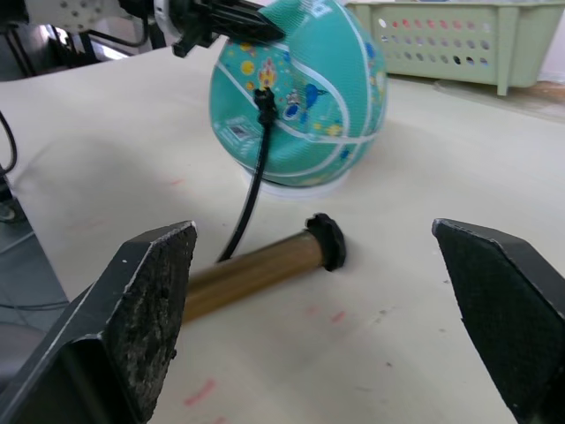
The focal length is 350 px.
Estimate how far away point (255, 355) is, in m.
0.224
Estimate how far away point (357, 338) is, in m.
0.230
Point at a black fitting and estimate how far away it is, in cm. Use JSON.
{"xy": [322, 227], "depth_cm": 26.0}
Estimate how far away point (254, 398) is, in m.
0.204
